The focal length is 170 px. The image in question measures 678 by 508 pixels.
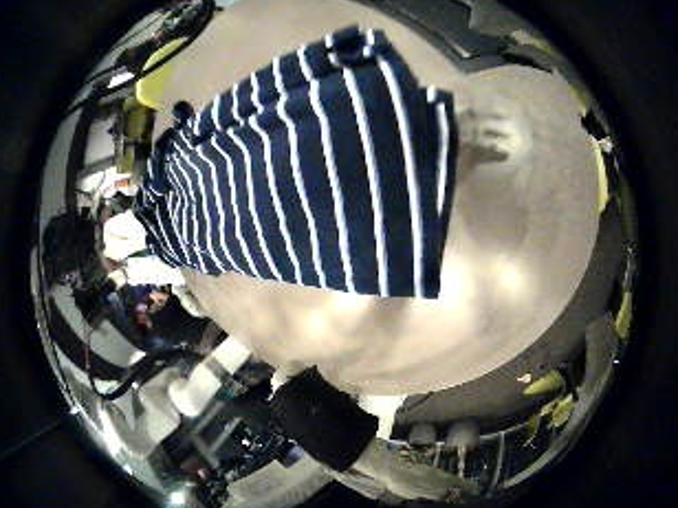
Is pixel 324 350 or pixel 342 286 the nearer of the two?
pixel 342 286

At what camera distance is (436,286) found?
0.372ft

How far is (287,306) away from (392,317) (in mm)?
141

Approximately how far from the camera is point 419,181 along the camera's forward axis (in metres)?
0.096

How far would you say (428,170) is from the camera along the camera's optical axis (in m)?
0.095

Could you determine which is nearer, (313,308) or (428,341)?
(428,341)

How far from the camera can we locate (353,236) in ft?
0.420

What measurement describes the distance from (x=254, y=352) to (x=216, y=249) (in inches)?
12.55

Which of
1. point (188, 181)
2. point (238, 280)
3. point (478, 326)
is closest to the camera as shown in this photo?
point (478, 326)

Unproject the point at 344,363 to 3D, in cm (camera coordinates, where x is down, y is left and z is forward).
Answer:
(16.9, -1.0, 22.7)

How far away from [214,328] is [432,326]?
1.679 meters

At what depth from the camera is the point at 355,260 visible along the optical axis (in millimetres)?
133

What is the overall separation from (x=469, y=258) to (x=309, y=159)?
0.153 metres

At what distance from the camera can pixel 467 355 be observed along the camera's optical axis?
148mm

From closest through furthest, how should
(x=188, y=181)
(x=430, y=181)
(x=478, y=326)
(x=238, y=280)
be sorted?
(x=430, y=181), (x=478, y=326), (x=188, y=181), (x=238, y=280)

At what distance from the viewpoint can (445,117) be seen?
7.9cm

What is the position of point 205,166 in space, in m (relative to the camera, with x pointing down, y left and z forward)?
(-0.106, 0.159, 0.148)

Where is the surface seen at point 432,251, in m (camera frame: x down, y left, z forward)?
(-0.001, -0.066, 0.109)

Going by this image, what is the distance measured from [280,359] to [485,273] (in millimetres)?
375

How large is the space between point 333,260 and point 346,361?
0.177m

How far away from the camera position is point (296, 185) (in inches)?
5.08

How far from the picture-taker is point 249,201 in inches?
5.78

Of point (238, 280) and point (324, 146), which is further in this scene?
point (238, 280)
